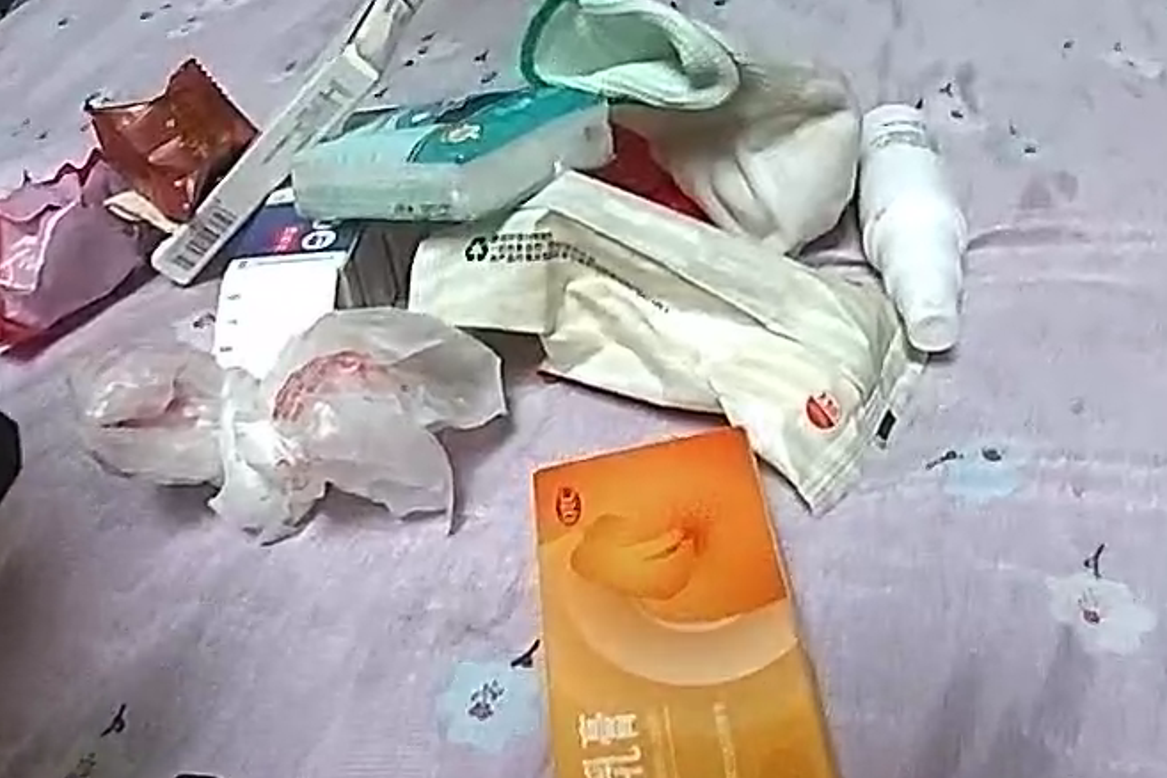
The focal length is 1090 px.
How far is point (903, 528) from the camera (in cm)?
23.7
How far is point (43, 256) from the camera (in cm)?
30.2
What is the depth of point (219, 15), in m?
0.509
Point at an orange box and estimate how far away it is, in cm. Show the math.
Position in the image: (691, 691)
Edges: (547, 742), (815, 674)
Size in the image = sqrt((815 - 547)^2 + (742 - 674)^2) = 276 px
Real size: about 4.8 cm
Depth = focal length * real size / size in the image = 1090 * 4.8 / 276 = 19.0 cm
